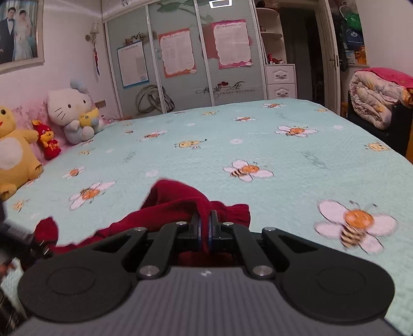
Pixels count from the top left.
Range to point (x=233, y=37)? Roughly is fine.

199 cm

Tell me how far into the scene the wardrobe seen at (x=180, y=59) sits, measured from the camera. Roughly is fine.

224 cm

Point (x=146, y=97) or the pale green quilted bedspread seen at (x=258, y=144), farther from camera?

point (x=146, y=97)

What's the distance between point (x=233, y=37) and the pale green quilted bedspread seen at (x=258, y=144)? Roughly is fine.

203 cm

In terms of distance to the camera, which is greater: point (x=347, y=230) or point (x=321, y=221)?

point (x=321, y=221)

